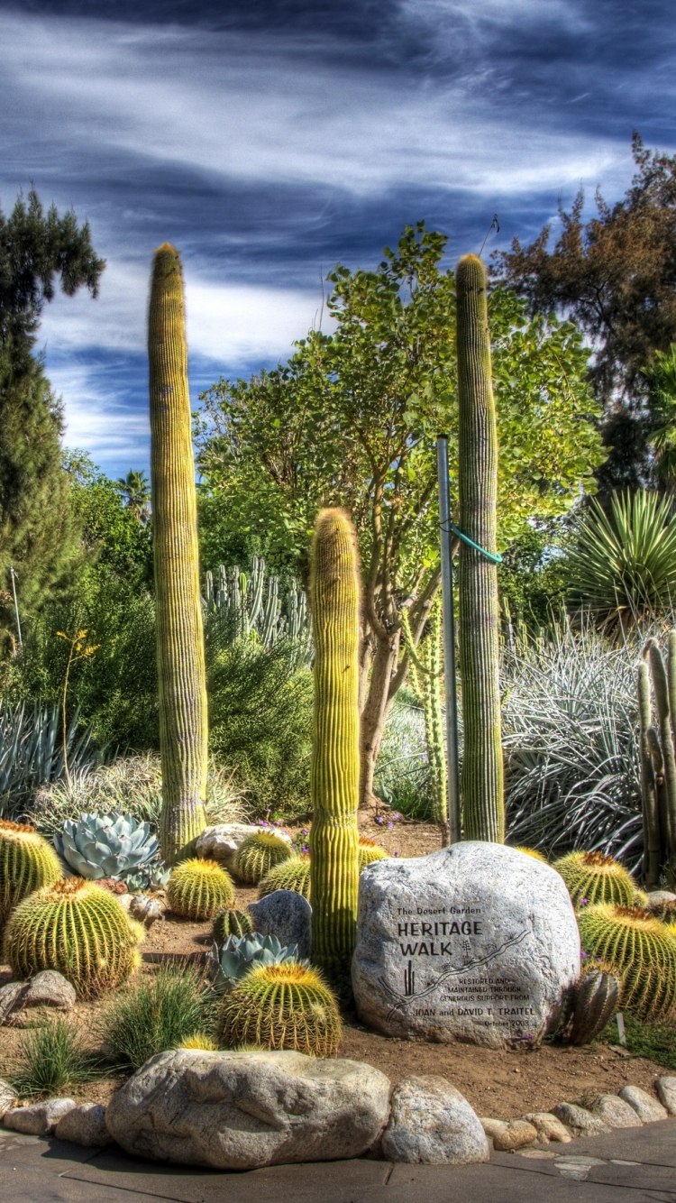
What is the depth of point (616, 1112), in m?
4.000
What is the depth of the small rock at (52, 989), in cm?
491.0
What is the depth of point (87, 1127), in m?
3.850
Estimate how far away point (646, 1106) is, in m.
4.105
